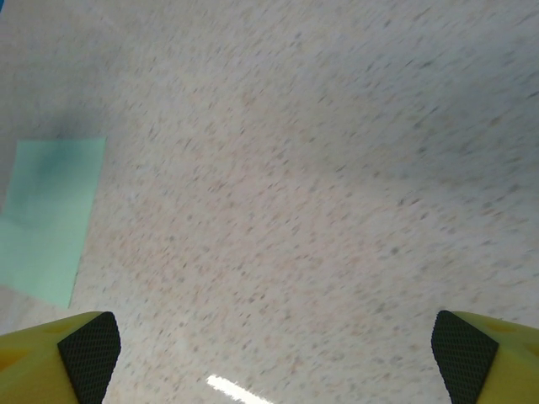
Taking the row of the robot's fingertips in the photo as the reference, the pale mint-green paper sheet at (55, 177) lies above it.
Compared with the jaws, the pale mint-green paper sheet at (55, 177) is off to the left.
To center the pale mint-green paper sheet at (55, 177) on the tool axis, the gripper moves 0.268 m left and 0.074 m down.
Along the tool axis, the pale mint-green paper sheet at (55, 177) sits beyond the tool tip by 0.306 m.
